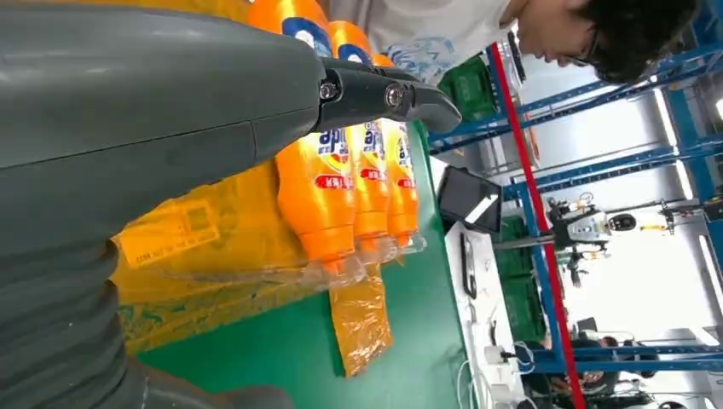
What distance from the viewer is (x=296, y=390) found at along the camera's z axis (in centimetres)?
33.9

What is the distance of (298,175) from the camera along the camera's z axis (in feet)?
1.132

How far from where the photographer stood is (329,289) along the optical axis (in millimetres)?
408

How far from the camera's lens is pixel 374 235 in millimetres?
420

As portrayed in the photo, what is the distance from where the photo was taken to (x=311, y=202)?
34.5 cm

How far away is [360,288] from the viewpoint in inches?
18.12

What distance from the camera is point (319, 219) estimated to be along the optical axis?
349 mm
